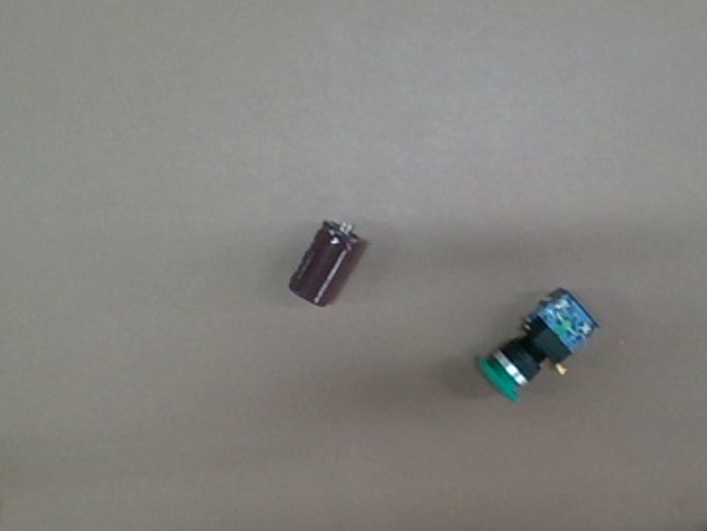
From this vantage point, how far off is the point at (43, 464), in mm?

559mm

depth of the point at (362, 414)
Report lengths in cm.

52.7cm

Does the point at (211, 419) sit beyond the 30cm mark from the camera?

yes

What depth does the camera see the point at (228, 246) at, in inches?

20.6in

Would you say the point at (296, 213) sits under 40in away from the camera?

yes

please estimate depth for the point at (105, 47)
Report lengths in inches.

20.4in

